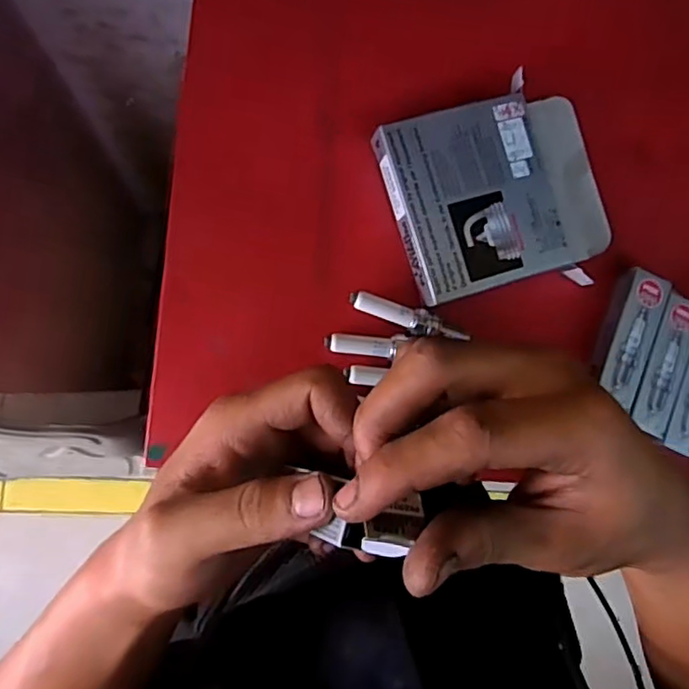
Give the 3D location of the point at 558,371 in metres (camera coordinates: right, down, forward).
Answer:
(0.076, 0.010, 0.217)

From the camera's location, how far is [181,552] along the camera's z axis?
225 millimetres

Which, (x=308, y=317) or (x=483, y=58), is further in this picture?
(x=483, y=58)

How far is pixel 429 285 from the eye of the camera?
335 mm

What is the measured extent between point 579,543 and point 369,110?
0.27 metres

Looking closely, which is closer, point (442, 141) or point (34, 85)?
point (442, 141)

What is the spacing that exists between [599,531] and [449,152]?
0.705 feet

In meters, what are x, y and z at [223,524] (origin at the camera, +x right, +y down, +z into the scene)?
(-0.042, 0.063, 0.223)

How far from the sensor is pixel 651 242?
0.38 metres

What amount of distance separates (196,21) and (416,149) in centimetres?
14.0

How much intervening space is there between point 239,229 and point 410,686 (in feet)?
0.82

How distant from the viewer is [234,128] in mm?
342

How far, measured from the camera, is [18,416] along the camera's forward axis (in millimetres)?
1416

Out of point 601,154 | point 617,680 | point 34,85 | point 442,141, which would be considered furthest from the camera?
point 34,85

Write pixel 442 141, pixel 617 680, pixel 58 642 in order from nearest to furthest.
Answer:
pixel 58 642 → pixel 442 141 → pixel 617 680

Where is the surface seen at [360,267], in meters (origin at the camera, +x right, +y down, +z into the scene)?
(0.009, -0.045, 0.354)

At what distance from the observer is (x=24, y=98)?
2.281 ft

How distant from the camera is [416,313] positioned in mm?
345

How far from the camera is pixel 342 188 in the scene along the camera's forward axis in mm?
353

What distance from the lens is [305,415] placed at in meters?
0.24

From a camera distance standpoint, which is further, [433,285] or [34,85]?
[34,85]

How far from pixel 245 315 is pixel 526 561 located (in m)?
0.20

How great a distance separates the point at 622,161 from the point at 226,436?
11.94 inches
